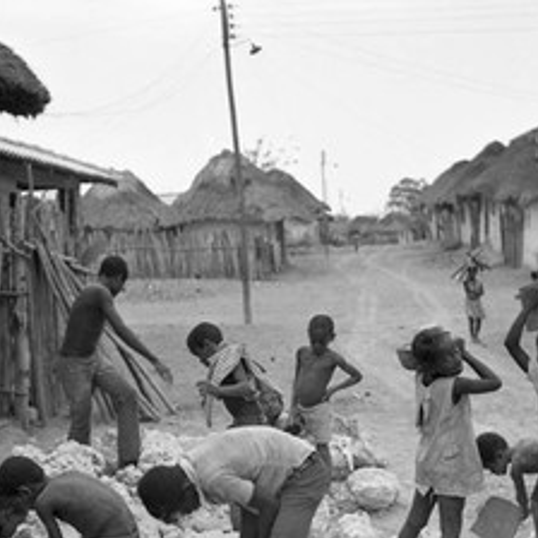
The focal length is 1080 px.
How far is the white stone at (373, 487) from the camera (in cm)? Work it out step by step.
Endpoints: (345, 486), (401, 486)
True size ~ 34.5 cm
Size in the image = 401 - 345 = 56 px
Depth = focal length * true size / size in the image = 1080 * 34.5 / 56 = 665.4 cm
